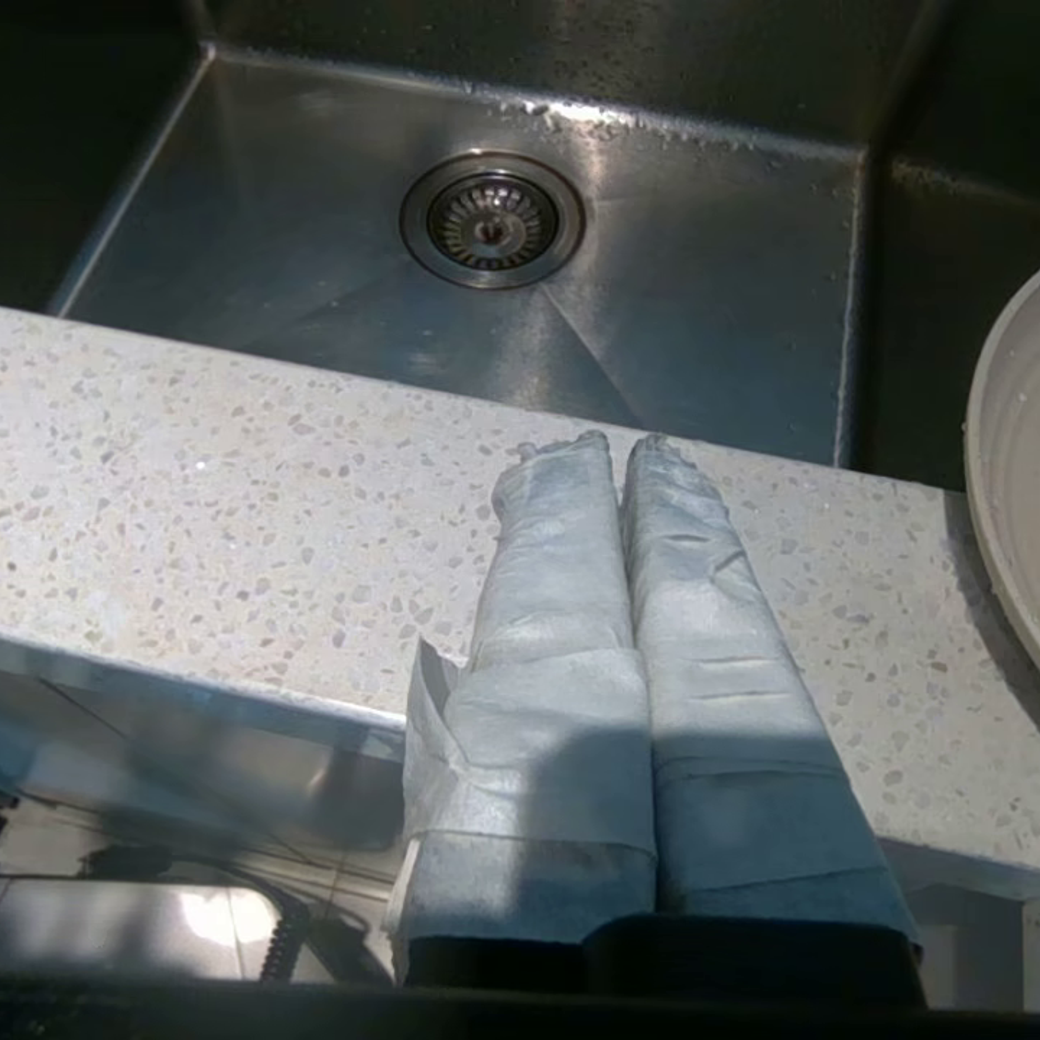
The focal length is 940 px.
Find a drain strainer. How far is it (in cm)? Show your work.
Pixel: (490, 207)
Opposite edges: (402, 221), (582, 221)
Span in pixels = 582 − 402 = 180 px
Actual span ≈ 11.3 cm
Distance = focal length × actual span ÷ span in pixels = 940 × 11.3 ÷ 180 = 59.0 cm
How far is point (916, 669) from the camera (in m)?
0.235
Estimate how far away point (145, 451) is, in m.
0.243
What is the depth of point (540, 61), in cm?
60.9
